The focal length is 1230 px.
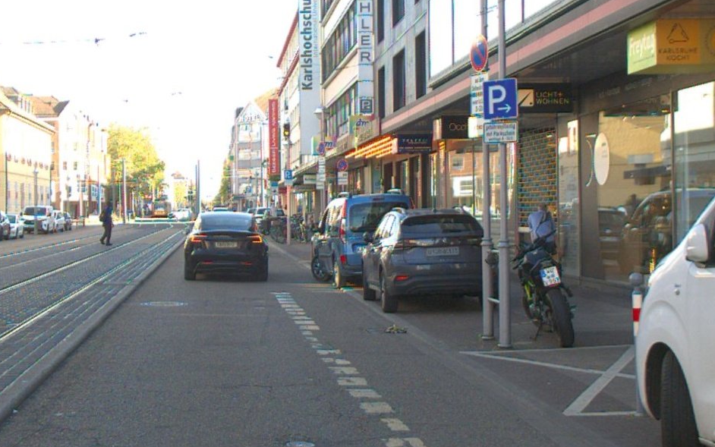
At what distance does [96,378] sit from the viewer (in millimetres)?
11262

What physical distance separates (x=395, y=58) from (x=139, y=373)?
32.9 m

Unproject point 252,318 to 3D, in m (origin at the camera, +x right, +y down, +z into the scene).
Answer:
(-1.54, 1.32, 17.88)

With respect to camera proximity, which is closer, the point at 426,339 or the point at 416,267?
the point at 426,339

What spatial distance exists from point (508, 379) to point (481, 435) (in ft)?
9.11

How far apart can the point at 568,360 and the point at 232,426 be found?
4.96 meters

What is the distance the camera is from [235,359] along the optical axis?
12.8 m

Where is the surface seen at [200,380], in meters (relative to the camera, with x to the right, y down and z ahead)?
(-1.44, 1.37, 11.14)

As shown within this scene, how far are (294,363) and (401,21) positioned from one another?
32.8 metres

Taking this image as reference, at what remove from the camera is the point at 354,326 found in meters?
16.9

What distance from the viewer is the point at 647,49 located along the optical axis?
1488 centimetres

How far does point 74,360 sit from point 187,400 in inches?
114

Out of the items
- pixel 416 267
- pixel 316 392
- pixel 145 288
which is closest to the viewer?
pixel 316 392

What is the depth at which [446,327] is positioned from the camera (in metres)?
16.4

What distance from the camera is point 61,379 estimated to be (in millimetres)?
11120

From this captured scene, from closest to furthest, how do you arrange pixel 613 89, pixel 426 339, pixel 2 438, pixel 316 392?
pixel 2 438
pixel 316 392
pixel 426 339
pixel 613 89

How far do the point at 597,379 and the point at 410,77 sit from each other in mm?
29903

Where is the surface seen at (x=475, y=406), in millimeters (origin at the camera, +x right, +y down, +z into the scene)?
(941, 1403, 10012)

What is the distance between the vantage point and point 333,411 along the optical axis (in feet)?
31.8

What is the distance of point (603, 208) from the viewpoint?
22665 millimetres

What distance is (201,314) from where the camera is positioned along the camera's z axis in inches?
728

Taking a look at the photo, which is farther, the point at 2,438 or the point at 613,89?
the point at 613,89

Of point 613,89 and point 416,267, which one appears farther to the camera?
point 613,89
